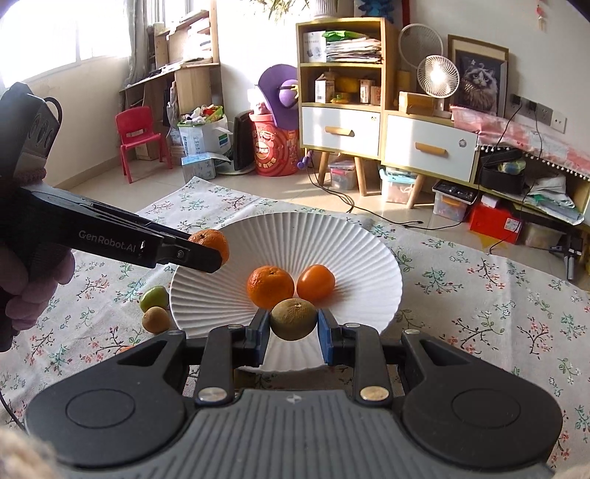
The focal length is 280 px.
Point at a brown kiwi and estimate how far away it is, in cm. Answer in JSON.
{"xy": [294, 319], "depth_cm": 12.9}
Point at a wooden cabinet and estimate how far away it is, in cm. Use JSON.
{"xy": [369, 122], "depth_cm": 97.0}
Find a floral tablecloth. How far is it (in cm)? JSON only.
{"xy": [498, 295], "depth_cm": 24.1}
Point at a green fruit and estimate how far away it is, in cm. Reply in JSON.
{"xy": [154, 297], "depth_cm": 24.9}
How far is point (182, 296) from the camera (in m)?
0.23
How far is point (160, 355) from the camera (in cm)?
7.1
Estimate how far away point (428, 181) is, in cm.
101.8
